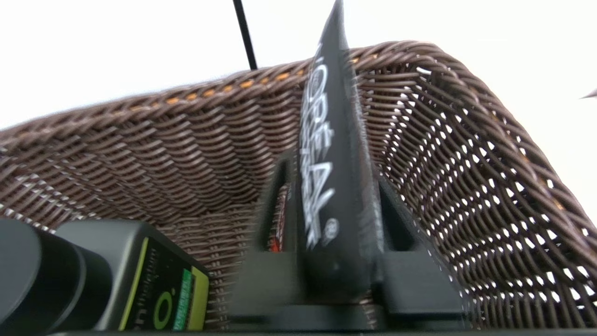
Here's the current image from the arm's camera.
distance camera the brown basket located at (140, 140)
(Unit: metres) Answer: roughly 0.174 m
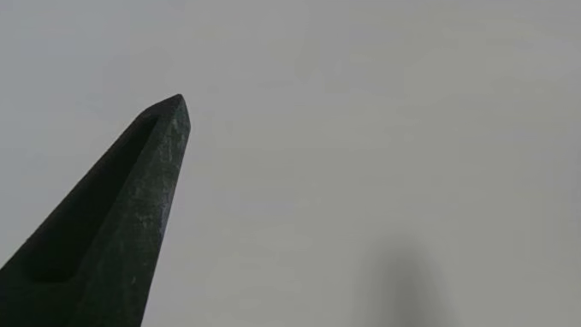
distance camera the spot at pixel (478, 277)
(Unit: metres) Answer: roughly 0.192 m
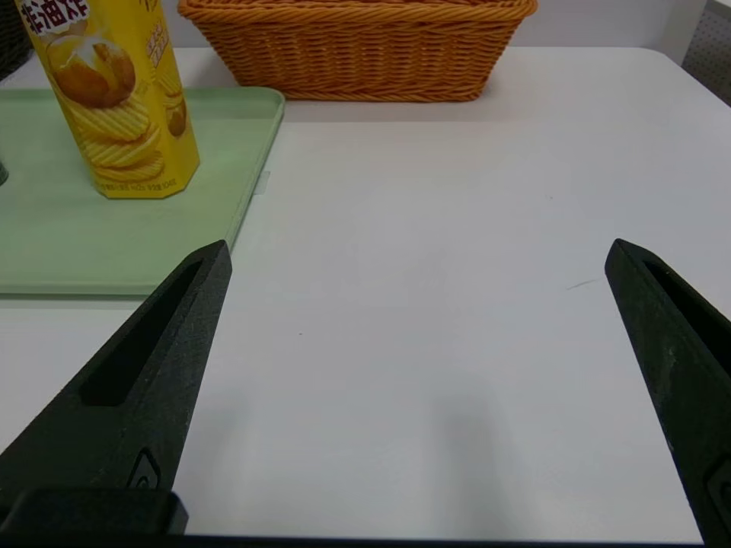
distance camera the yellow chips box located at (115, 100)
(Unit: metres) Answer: roughly 0.292 m
